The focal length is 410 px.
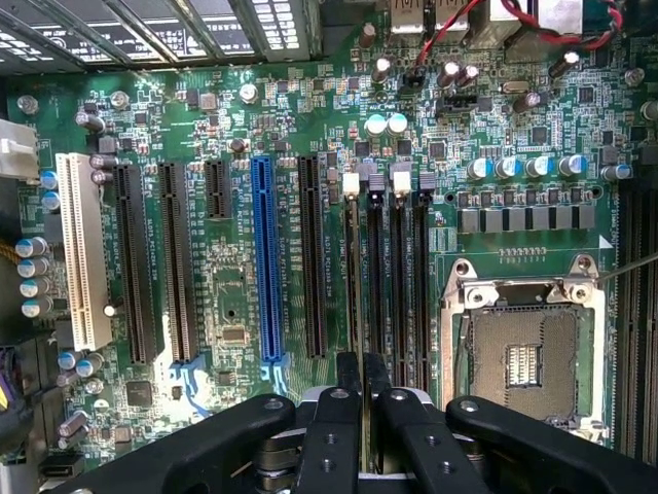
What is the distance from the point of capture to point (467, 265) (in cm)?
18.7

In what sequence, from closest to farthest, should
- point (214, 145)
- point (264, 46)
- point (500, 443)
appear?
point (500, 443) → point (264, 46) → point (214, 145)

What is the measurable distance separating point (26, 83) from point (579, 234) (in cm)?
26.3

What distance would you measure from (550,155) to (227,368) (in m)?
0.18

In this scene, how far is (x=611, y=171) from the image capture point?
0.588ft

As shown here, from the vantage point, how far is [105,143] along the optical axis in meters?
0.18

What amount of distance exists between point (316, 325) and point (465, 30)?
0.459 ft

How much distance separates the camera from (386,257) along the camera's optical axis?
0.19 m

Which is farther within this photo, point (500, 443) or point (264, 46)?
point (264, 46)

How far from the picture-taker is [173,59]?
0.575 feet

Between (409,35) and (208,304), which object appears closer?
(409,35)

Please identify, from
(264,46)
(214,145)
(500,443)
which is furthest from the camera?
(214,145)

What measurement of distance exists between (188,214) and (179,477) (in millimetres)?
133

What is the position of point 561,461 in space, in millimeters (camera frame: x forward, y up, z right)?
(76, -40, 44)

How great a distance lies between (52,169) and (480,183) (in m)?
0.20

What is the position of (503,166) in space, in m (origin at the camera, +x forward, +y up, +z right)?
(0.175, 0.037, 0.076)

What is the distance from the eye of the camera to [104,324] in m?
0.18

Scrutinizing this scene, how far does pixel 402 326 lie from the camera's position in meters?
0.19

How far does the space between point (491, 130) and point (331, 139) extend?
0.238 feet

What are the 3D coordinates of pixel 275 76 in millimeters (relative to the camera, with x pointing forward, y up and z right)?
(181, 79, -24)

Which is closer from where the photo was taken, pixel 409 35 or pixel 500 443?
pixel 500 443

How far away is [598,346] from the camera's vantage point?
0.620 ft

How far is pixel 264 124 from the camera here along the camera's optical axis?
183mm
